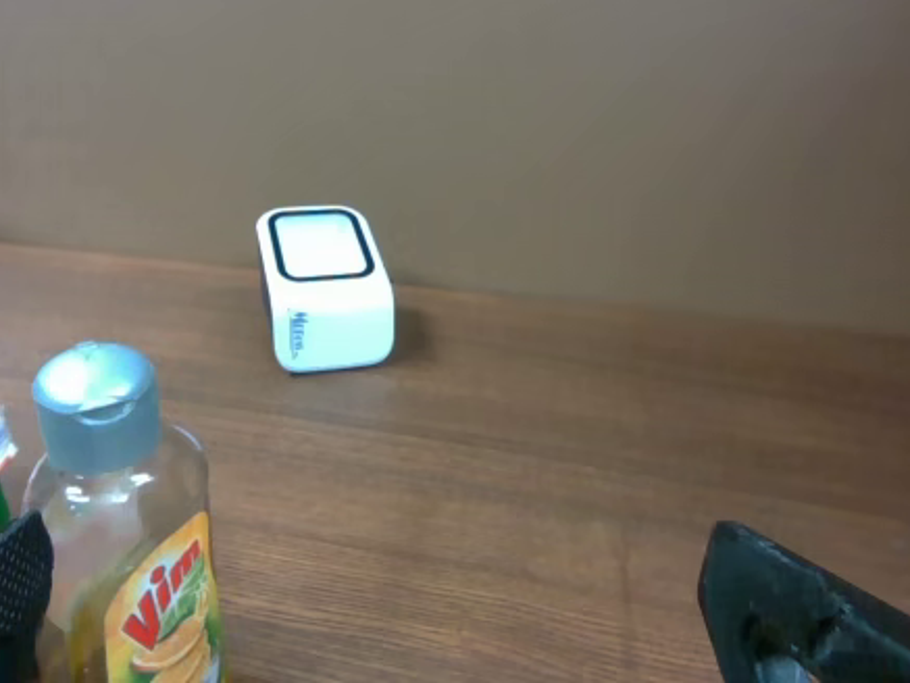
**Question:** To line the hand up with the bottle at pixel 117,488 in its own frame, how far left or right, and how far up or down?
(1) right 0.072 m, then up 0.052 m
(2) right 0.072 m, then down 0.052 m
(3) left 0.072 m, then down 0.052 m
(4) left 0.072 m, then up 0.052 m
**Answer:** (3)

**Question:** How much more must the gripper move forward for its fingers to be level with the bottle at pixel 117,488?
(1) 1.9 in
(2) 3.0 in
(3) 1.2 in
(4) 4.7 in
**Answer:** (2)

